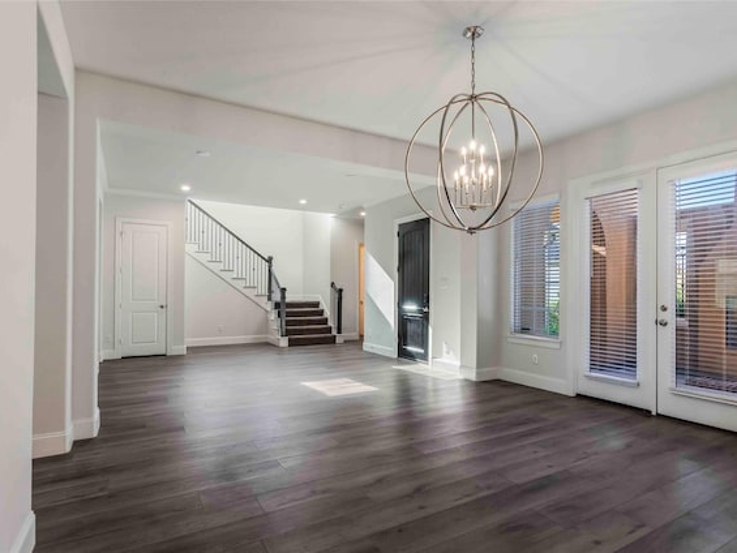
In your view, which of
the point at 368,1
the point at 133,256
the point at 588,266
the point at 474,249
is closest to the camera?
the point at 368,1

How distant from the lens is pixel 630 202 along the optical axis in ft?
14.5

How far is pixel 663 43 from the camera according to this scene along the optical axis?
9.96 ft

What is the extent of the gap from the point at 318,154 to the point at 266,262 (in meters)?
6.12

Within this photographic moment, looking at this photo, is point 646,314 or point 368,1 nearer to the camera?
point 368,1

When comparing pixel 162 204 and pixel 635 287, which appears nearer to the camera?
pixel 635 287

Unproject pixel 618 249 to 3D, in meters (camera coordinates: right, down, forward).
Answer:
(2.58, -0.28, 4.50)

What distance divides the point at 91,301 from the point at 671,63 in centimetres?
488

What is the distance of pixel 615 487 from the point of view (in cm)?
266

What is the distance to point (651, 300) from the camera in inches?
164

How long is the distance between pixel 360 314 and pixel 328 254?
1637 millimetres

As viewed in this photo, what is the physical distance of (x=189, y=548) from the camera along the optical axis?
6.68ft

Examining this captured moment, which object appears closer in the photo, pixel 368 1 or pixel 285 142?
pixel 368 1

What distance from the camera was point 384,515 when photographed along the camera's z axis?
7.63 feet

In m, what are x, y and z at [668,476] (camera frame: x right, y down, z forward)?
(1.93, 1.29, 2.81)

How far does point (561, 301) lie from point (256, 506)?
13.0ft

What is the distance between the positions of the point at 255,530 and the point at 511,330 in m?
4.30

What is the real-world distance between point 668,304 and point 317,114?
12.4 feet

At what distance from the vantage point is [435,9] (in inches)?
107

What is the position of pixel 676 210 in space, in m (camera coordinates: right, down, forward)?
(2.83, -0.61, 4.02)

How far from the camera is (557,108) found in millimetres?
4166

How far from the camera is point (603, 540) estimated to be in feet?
6.89

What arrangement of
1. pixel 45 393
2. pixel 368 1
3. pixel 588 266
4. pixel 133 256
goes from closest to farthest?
pixel 368 1, pixel 45 393, pixel 588 266, pixel 133 256
